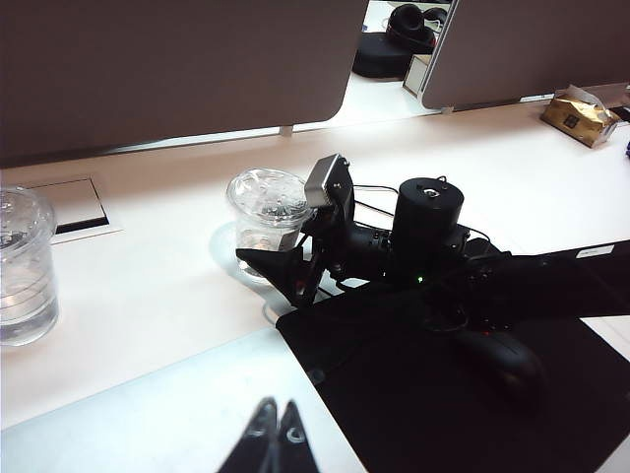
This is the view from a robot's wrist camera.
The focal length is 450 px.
Query: I need to know whether the cup at pixel (30, 309) is less than 10 inches from the hand's fingertips. True or false?
Result: False.
